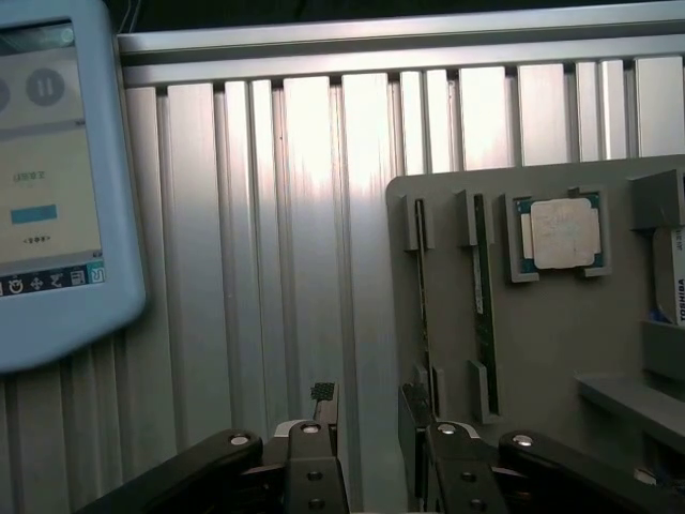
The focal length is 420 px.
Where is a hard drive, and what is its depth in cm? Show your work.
Location: (674, 272)
Edges: (668, 228), (668, 319)
Span in the image = 319 - 228 = 91 px
True span ≈ 5.7 cm
Depth = focal length · true span / span in the image = 420 · 5.7 / 91 = 26.3 cm
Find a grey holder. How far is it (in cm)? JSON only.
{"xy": [557, 354], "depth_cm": 27.8}
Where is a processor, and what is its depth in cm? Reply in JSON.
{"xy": [561, 235], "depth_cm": 26.4}
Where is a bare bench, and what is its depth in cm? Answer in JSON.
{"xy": [290, 237], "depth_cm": 28.9}
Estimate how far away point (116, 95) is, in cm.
26.2
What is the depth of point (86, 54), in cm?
25.8
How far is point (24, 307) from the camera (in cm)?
25.5
